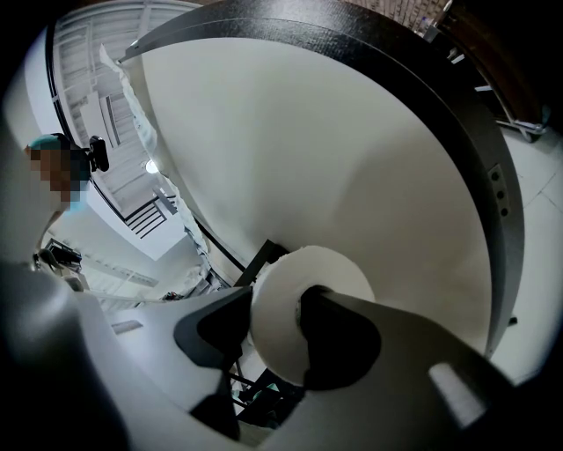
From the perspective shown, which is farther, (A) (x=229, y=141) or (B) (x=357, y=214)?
(A) (x=229, y=141)

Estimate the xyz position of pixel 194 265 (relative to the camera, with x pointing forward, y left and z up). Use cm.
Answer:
(302.0, 219.0, -110.0)

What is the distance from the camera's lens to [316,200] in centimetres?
10.4

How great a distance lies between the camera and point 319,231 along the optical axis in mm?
129

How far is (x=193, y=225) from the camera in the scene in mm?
843

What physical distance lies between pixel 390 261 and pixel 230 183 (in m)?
0.204

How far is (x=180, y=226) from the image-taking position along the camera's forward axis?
237.5 cm

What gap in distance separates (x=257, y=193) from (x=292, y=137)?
0.274 ft

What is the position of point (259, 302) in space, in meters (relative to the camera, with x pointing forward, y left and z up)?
(0.074, 0.012, -0.049)

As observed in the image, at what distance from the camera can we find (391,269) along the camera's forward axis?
0.101 meters

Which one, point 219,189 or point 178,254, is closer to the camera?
point 219,189

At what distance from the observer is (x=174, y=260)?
2373 mm

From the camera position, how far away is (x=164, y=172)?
0.308 metres

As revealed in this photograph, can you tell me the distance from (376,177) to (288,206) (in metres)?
0.084

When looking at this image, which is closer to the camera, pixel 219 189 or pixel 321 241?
pixel 321 241

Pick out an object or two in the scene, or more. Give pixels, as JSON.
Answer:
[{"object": "toilet paper roll", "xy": [330, 265]}]

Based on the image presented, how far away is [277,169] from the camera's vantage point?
105 mm

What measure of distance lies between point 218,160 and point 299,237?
14.2cm
